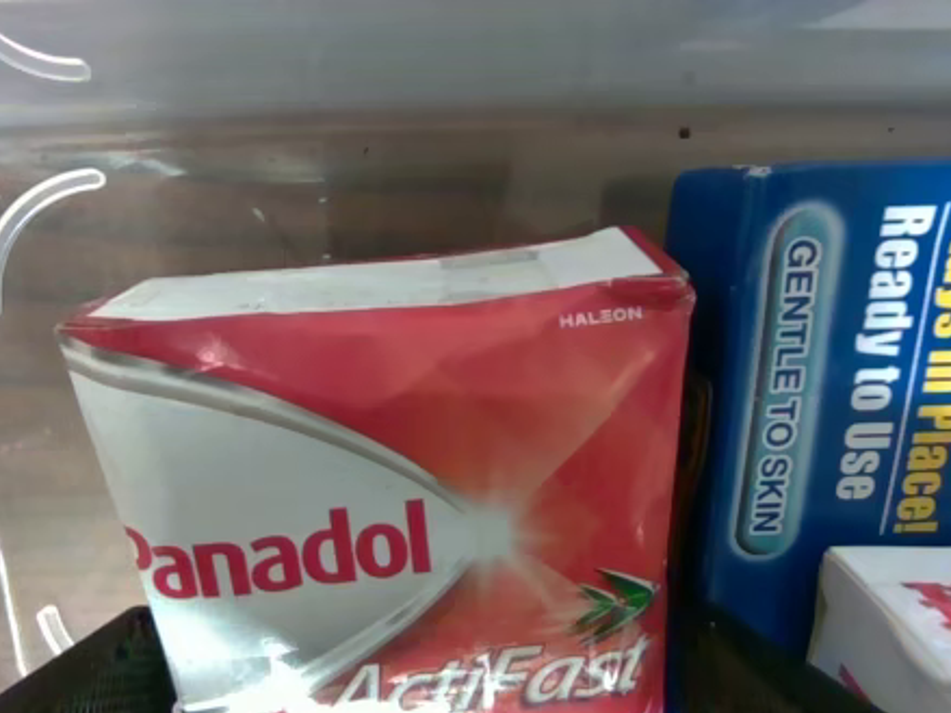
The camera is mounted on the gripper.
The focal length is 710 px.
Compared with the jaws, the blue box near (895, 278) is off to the right.
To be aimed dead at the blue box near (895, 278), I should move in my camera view up.
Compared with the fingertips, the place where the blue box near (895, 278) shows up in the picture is higher.
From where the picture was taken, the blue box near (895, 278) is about 0.08 metres away.
